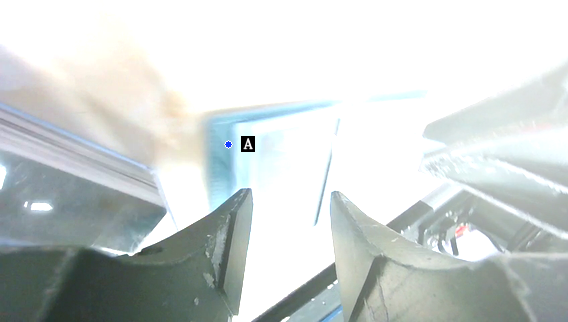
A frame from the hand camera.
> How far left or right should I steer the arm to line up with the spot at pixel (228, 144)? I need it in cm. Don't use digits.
three centimetres to the left
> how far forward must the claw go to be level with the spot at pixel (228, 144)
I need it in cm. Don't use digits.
two centimetres
